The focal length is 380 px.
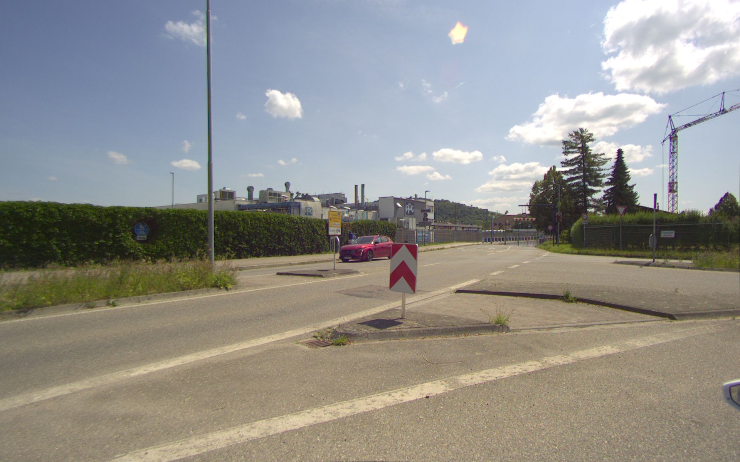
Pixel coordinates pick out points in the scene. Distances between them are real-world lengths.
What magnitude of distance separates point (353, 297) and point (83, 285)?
5.23 m

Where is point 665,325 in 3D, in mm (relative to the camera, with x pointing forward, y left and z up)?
(5998, -4626, -1387)

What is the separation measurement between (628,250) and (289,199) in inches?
1671

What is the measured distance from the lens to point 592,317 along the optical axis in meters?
6.49

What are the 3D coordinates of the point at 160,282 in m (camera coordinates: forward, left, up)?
(8.58, 4.81, -1.05)

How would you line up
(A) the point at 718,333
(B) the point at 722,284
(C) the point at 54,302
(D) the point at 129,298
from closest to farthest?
(A) the point at 718,333
(C) the point at 54,302
(D) the point at 129,298
(B) the point at 722,284

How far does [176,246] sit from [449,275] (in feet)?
42.5

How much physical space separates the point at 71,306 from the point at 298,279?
209 inches

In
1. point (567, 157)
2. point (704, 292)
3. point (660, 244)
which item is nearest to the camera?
point (704, 292)

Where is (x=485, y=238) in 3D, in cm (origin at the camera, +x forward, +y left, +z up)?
(7414, -2199, -79)

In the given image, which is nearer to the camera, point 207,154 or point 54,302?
point 54,302

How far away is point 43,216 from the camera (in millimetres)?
13839

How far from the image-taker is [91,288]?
7430 mm

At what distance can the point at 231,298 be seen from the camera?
7.86 meters

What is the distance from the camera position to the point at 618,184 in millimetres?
60323

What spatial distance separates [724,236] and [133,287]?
1174 inches

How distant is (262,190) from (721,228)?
187ft

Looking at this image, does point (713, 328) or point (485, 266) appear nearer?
point (713, 328)

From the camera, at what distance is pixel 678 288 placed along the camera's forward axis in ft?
29.6

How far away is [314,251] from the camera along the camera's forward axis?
25.7 meters

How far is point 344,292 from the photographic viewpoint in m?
8.97

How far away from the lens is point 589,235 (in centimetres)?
3224

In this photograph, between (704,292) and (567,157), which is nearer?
(704,292)
